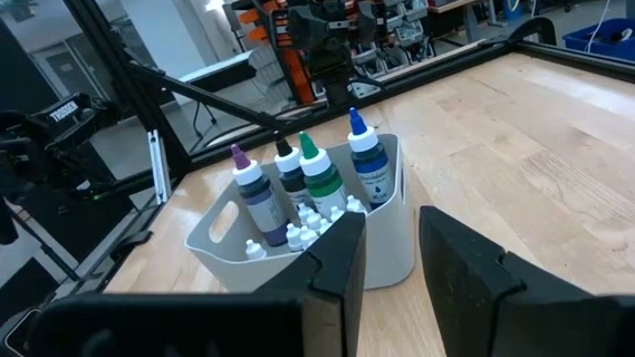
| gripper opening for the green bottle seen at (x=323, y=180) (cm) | 2.9 |
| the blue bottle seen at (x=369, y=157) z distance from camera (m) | 0.336 |
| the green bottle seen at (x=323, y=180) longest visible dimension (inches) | 3.0 |
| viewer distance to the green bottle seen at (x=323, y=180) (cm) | 33.2 |
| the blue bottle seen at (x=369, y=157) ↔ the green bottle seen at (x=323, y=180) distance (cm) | 4.8 |
